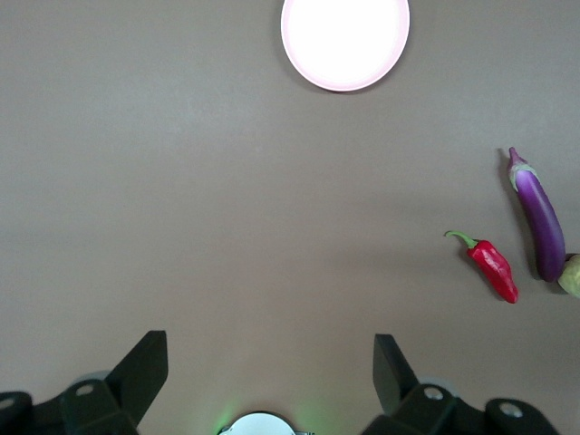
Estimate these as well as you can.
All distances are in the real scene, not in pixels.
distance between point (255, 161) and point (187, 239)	8 in
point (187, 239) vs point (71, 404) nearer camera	point (71, 404)
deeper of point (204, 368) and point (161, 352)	point (204, 368)
